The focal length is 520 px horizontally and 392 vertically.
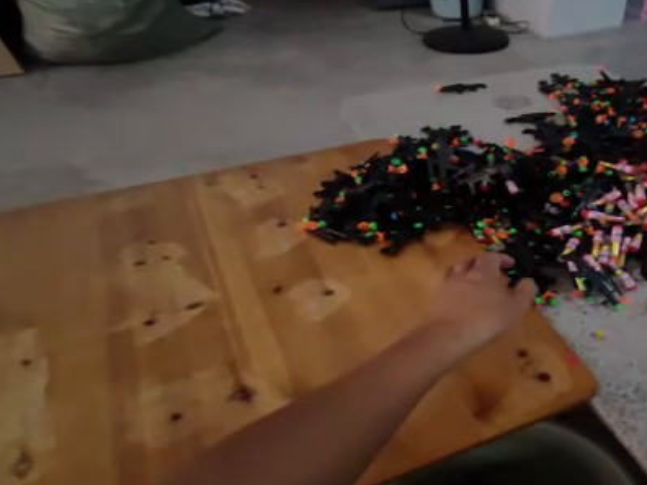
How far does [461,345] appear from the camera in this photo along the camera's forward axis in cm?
41.8

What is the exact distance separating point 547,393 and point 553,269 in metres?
0.208

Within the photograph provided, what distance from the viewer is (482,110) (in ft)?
3.374

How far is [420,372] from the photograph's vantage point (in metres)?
0.397

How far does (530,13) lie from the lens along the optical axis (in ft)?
8.797

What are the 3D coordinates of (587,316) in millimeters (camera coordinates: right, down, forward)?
(287, 112, 530)

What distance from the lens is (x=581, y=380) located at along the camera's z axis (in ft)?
1.502

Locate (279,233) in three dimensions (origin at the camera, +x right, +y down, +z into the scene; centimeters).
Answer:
(-4.9, -1.3, 77.5)

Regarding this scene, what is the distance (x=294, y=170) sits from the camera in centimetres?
89.6

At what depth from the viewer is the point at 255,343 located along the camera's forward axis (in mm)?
622

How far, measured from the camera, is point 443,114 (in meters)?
1.046

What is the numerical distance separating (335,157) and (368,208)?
202mm

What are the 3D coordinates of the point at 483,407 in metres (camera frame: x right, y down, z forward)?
(0.142, 0.209, 0.466)

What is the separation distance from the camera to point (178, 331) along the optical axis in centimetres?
67.3
